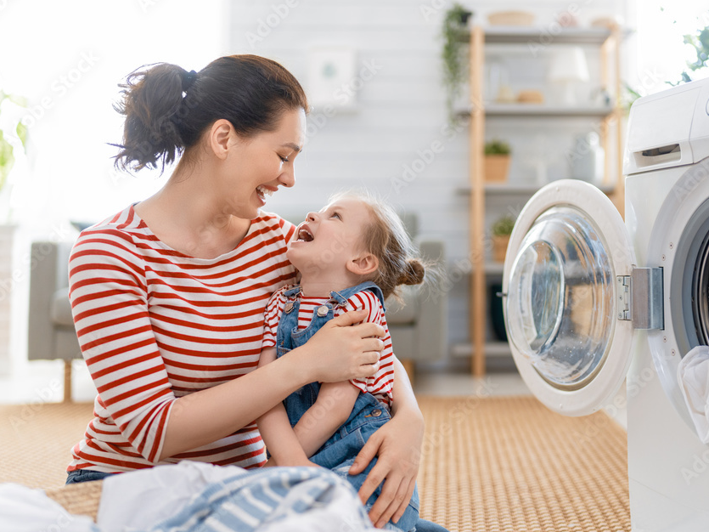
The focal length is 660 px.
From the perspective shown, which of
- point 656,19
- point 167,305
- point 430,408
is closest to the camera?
point 167,305

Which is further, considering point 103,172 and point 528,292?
point 103,172

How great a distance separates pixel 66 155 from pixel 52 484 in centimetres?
241

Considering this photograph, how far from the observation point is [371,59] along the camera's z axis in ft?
12.4

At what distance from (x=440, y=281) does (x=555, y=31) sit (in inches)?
58.3

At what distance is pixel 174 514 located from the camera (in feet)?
2.55

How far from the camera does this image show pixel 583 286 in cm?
129

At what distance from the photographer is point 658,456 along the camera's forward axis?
3.76 feet

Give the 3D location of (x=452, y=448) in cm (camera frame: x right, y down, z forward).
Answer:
(33, 61, 220)

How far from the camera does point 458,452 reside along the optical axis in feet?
7.05

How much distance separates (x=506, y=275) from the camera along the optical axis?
1.51m

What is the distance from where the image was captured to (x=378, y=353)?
999 millimetres

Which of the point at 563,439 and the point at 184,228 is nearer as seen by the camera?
the point at 184,228

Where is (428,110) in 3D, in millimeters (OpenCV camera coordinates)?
(425, -889, 3772)

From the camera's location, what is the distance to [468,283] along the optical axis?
3799mm

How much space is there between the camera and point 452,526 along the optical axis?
4.96 ft

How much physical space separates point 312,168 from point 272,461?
293cm

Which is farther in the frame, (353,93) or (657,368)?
(353,93)

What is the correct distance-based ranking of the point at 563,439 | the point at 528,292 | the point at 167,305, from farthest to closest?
1. the point at 563,439
2. the point at 528,292
3. the point at 167,305

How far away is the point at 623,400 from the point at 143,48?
320cm

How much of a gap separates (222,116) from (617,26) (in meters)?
3.09

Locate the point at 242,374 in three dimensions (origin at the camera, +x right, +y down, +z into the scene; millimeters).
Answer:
(-182, 176, 1082)

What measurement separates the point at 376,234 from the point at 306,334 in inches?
9.4
